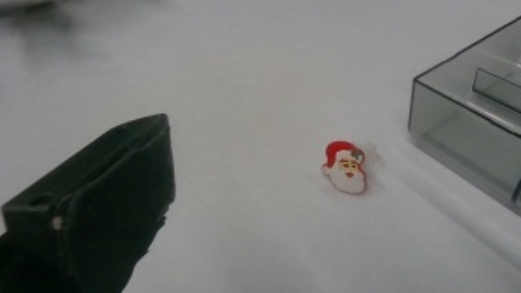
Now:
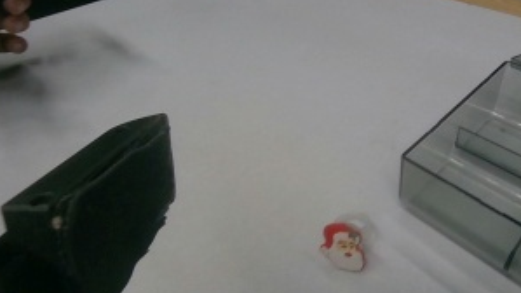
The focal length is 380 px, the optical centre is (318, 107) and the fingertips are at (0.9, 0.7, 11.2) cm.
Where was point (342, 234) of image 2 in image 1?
[345, 152]
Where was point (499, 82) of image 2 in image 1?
out of view
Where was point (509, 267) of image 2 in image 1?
[516, 199]
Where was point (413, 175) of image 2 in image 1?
[426, 100]
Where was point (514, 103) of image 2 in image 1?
out of view
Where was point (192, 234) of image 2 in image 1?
[196, 151]
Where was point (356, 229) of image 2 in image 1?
[359, 147]
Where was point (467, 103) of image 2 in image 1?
[490, 47]
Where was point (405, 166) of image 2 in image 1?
[416, 89]
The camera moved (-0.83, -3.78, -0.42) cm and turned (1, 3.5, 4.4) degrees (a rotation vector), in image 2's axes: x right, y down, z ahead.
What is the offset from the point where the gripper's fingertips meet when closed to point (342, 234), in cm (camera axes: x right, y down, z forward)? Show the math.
In image 1: (345, 152)
Lens distortion: small
Without the rotation = (345, 152) rotated by (-1, -3.5, -4.4) degrees = (325, 157)
Disparity in y = 157 - 234 = -77 px
Pixels from centre = 157 - 107 = 50 px
Depth = (focal length * move down - pixels from centre * move ahead) / disparity = (380 * (-3.78) - 50 * (-0.42)) / (-77) = (-1436.4 - (-21)) / (-77) = -1415.4 / (-77) = 18.4 cm
Right of the camera = (x - centre x) * depth / focal length = (342 - 318) * 18.4 / 380 = 1.2 cm
Down from the camera = (y - centre y) * depth / focal length = (234 - 107) * 18.4 / 380 = 6.1 cm
From the fingertips = (right, down, depth) - fingertips = (1.2, 6.1, 18.4) - (0.9, 0.7, 11.2) = (0.3, 5.4, 7.2) cm
Would the fingertips close on that exact spot? no
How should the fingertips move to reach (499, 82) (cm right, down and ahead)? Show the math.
In image 1: out of view, so can't triangulate
Depth by eye ~ 25.6 cm
Right of the camera = (x - centre x) * depth / focal length = (499 - 318) * 25.6 / 380 = 12.2 cm
Down from the camera = (y - centre y) * depth / focal length = (82 - 107) * 25.6 / 380 = -1.7 cm
From the fingertips = (right, down, depth) - fingertips = (12.2, -1.7, 25.6) - (0.9, 0.7, 11.2) = (11.3, -2.4, 14.4) cm
Would the fingertips close on that exact spot? no
